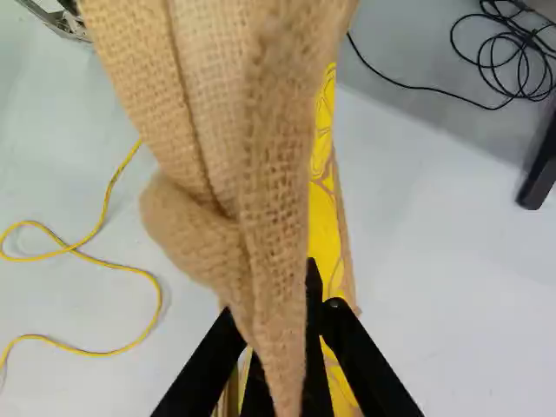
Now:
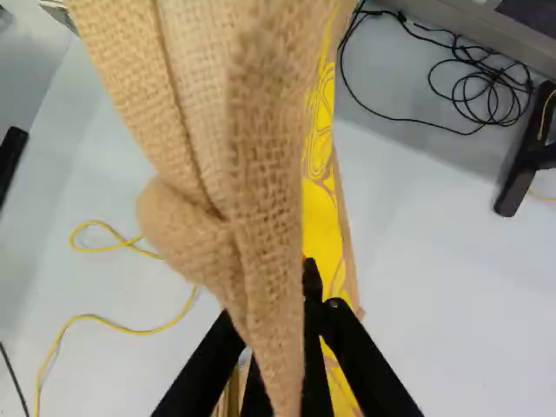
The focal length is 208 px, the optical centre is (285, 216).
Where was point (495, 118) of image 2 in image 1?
[525, 91]
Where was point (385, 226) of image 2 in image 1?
[392, 222]
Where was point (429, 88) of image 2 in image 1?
[451, 49]
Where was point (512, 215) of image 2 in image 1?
[536, 208]
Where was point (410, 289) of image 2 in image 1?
[418, 295]
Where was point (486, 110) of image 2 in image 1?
[516, 80]
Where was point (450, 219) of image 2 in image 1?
[468, 213]
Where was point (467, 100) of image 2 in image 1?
[495, 66]
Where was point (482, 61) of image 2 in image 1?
[512, 18]
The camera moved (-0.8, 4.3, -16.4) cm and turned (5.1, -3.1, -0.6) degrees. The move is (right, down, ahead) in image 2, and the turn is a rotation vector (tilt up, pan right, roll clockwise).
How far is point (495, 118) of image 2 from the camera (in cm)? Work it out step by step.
In image 1: (525, 91)
Lens distortion: too large to triangulate
Depth ≈ 79.6 cm
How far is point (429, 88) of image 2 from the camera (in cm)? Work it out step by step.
In image 1: (451, 49)
Lens distortion: too large to triangulate
Depth ≈ 80.6 cm
